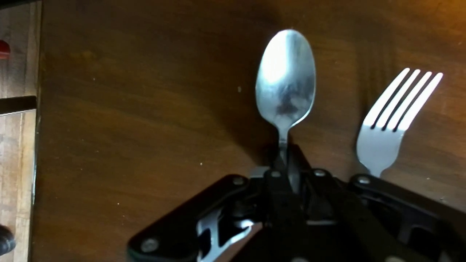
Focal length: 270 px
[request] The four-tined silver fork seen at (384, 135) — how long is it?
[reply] 6.6 centimeters
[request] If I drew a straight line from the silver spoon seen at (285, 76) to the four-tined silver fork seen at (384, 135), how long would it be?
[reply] 7.4 centimeters
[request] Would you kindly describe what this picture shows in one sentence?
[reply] A black robotic gripper reaches over a dark brown wooden table on which a silver spoon and a silver fork can be seen.
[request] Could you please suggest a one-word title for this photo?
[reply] Cutlery
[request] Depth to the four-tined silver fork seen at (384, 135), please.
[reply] 16.7 centimeters
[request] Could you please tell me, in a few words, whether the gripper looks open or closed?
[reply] It appears mostly closed.
